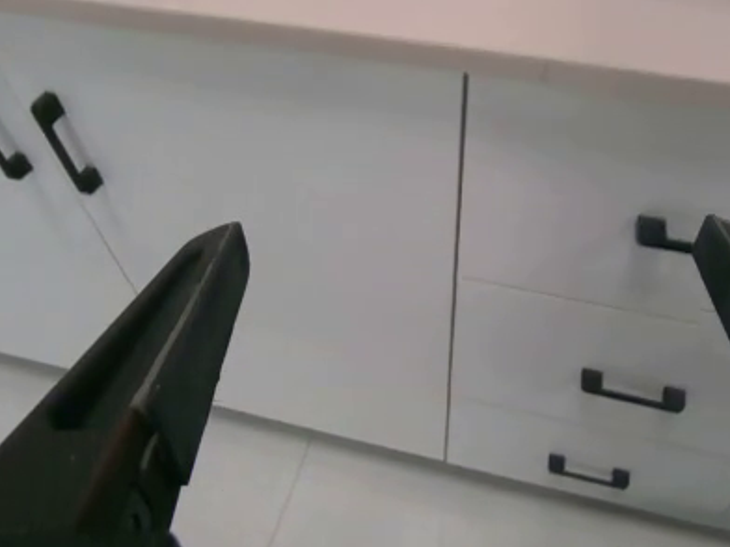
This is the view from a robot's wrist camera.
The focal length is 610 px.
Depth to pixel (159, 133), please. 49.3 centimeters
How far is pixel (663, 237) located from pixel (237, 114)? 32.0 centimeters
dist pixel (669, 428) to pixel (159, 133)? 58.0 centimeters
what is distance of pixel (663, 237) to the camera 41.7 centimeters
distance pixel (540, 157) and pixel (82, 281) 55.8 centimeters
Which is the more faraway one, pixel (697, 194) or pixel (669, 428)? pixel (669, 428)
Checking: how far is pixel (82, 281) from my camera right now? 73.4 centimeters
